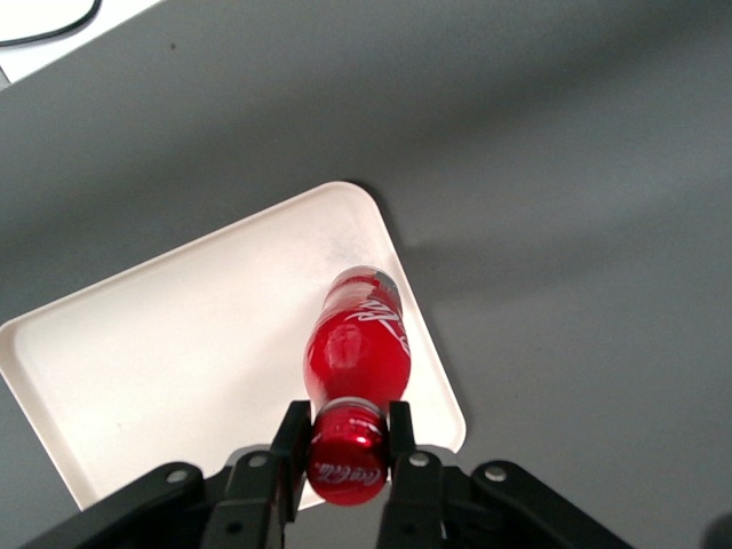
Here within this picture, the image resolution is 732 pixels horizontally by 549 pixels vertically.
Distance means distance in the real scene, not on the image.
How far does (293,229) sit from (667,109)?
0.312m

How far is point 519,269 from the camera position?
369mm

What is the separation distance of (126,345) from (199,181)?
0.164 m

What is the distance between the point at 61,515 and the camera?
43.0cm

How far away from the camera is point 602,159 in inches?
13.80

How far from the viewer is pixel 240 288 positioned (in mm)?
380

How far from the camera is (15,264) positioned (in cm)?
38.5

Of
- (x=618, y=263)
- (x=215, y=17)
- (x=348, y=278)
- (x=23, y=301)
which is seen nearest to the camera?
(x=348, y=278)

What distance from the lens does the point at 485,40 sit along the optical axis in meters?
0.339

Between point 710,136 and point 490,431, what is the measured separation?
303mm

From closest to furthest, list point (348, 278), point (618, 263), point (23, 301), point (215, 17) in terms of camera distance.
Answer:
point (348, 278), point (215, 17), point (618, 263), point (23, 301)

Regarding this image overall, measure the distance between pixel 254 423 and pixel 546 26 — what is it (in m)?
0.412

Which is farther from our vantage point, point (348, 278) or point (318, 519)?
point (318, 519)

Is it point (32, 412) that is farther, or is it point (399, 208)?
point (32, 412)

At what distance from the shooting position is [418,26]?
0.339 metres

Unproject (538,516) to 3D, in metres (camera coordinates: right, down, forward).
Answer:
(0.033, 0.047, 0.086)

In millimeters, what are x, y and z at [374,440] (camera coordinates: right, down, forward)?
(1, 51, 135)

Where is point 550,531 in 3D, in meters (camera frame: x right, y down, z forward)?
(0.034, 0.048, 0.082)

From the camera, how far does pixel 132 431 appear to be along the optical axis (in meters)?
0.409

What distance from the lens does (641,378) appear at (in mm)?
382

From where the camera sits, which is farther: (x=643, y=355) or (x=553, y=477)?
(x=553, y=477)

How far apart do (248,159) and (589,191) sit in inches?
10.99

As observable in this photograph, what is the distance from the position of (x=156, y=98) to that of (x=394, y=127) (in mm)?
195
